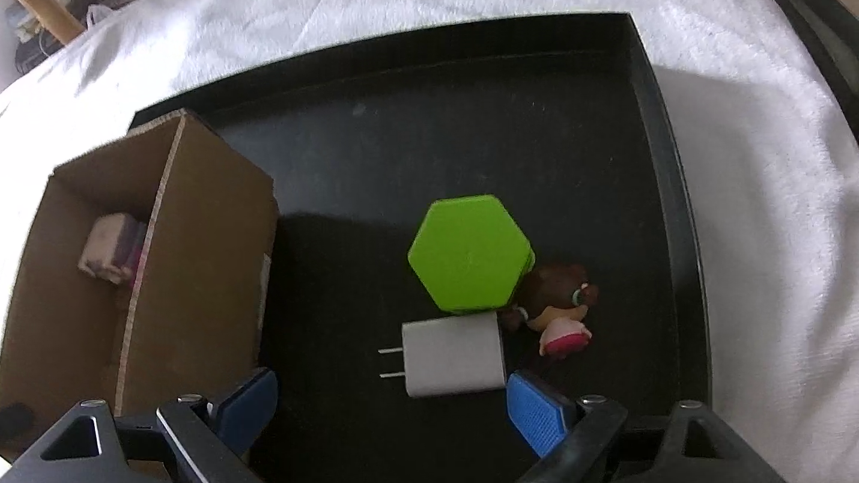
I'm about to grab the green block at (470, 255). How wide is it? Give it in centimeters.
Probably around 4.5 centimeters.

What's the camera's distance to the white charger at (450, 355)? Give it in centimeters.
Roughly 19.9 centimeters from the viewpoint.

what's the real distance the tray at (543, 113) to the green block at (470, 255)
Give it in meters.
Roughly 0.125 meters.

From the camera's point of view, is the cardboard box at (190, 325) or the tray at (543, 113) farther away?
Farther: the tray

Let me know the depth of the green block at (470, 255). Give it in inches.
The camera is 7.1 inches from the green block at (470, 255).

